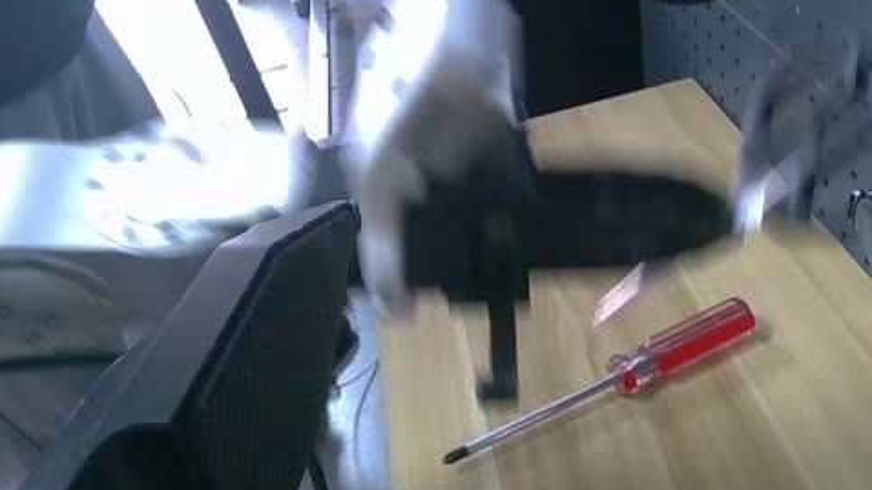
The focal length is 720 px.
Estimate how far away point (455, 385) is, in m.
0.42
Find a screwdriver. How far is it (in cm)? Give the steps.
Position in the image: (679, 347)
Endpoints: (449, 464), (750, 311)
Size in pixels = √((750 − 449)² + (464 − 311)²) = 338 px
Real size ≈ 18.2 cm
Distance = focal length × real size / size in pixels = 720 × 18.2 / 338 = 38.8 cm
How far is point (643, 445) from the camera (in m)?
0.37
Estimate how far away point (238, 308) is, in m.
0.07
